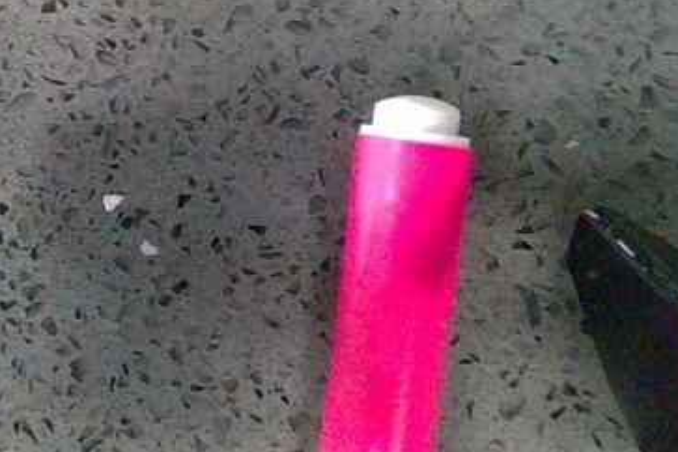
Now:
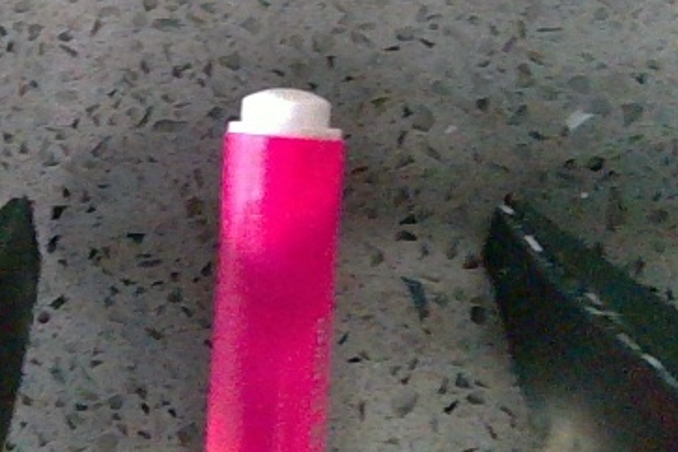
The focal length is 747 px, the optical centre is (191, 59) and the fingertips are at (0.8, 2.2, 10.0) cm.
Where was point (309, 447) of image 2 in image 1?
[427, 445]
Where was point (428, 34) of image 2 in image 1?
[554, 51]
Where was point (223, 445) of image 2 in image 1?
[339, 436]
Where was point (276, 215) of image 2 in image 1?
[406, 217]
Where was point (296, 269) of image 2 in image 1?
[422, 271]
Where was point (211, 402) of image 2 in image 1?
[329, 394]
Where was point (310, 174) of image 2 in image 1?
[441, 180]
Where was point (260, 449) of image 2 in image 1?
[379, 443]
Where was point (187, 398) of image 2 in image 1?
[300, 387]
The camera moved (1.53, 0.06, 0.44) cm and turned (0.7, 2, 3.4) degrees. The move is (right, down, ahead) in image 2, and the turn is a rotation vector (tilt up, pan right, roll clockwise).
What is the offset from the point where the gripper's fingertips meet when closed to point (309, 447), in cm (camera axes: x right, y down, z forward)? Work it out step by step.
In image 1: (427, 445)
Lens distortion: small
With the camera's turn undone = (427, 445) rotated by (-0.7, -2, -3.4) degrees = (423, 438)
Shift in x = 423 − 309 = 114 px
Pixels from centre = 423 − 191 = 232 px
Depth = (focal length × move right − pixels from centre × move ahead) ÷ shift = (747 × 1.53 − 232 × 0.44) ÷ 114 = (1142.91 − 102.08) ÷ 114 = 1040.83 ÷ 114 = 9.1 cm
Right of the camera = (x − centre x) × depth ÷ focal length = (309 − 191) × 9.1 ÷ 747 = 1.4 cm
Down from the camera = (y − centre y) × depth ÷ focal length = (447 − 59) × 9.1 ÷ 747 = 4.7 cm
Offset = (right, down, depth) − fingertips = (1.4, 4.7, 9.1) − (0.8, 2.2, 10.0) = (0.6, 2.5, -0.9) cm
Would the fingertips close on that exact spot? maybe
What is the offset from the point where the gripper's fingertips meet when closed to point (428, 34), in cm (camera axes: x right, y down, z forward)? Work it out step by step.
In image 1: (554, 51)
Lens distortion: small
With the camera's turn undone = (554, 51) rotated by (-0.7, -2, -3.4) degrees = (521, 40)
Shift in x = 521 − 428 = 93 px
Pixels from centre = 521 − 191 = 330 px
Depth = (focal length × move right − pixels from centre × move ahead) ÷ shift = (747 × 1.53 − 330 × 0.44) ÷ 93 = (1142.91 − 145.2) ÷ 93 = 997.71 ÷ 93 = 10.7 cm
Right of the camera = (x − centre x) × depth ÷ focal length = (428 − 191) × 10.7 ÷ 747 = 3.4 cm
Down from the camera = (y − centre y) × depth ÷ focal length = (34 − 59) × 10.7 ÷ 747 = -0.4 cm
Offset = (right, down, depth) − fingertips = (3.4, -0.4, 10.7) − (0.8, 2.2, 10.0) = (2.6, -2.6, 0.7) cm
Would the fingertips close on that exact spot? no
